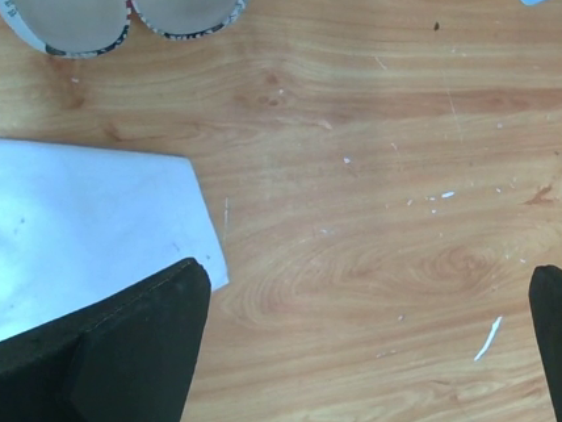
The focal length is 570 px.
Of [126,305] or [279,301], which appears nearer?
[126,305]

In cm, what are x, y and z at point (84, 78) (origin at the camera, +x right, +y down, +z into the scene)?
(-8.3, -5.7, 25.9)

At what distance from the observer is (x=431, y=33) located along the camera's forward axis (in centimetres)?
30.4

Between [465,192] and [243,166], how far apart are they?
138mm

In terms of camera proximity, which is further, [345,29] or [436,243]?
[436,243]

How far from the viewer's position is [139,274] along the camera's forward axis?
27.0cm

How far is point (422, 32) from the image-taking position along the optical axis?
303 mm

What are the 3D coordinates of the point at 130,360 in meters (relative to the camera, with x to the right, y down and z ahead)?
(-0.027, 0.028, 0.111)

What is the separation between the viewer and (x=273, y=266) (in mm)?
303

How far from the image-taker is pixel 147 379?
4.65 inches

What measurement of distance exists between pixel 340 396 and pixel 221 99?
0.599ft

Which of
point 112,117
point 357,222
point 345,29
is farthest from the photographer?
point 357,222

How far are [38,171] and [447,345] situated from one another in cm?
24.9

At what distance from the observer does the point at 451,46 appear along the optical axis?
310 mm

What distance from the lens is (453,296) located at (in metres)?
0.345

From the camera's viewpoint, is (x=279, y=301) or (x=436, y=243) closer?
(x=279, y=301)

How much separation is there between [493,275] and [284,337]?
5.60 inches

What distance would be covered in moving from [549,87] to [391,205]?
0.132m

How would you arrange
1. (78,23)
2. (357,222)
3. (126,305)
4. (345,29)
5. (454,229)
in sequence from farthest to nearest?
(454,229) > (357,222) > (345,29) > (78,23) > (126,305)

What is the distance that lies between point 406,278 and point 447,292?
3.3 centimetres

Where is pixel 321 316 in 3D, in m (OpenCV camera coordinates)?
(0.023, 0.059, 0.318)

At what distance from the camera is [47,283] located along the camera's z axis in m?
0.255

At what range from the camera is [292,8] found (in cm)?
27.9
